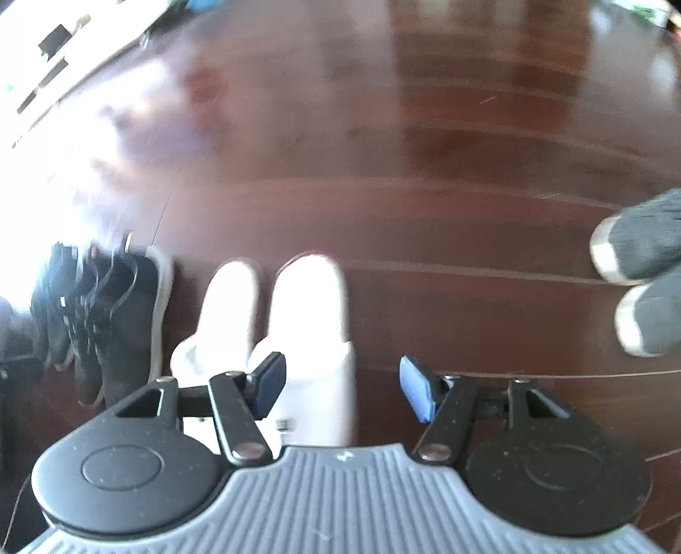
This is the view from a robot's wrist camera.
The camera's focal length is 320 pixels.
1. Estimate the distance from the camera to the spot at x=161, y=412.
~6.6cm
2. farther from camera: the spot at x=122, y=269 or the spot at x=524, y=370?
the spot at x=122, y=269
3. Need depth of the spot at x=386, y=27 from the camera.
~47.3cm
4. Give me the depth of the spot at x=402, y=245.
~32.6cm
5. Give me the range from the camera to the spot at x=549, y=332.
~27.2cm
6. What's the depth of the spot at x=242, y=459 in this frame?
~5.5cm
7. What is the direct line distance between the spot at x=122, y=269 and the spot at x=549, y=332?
~49.5cm
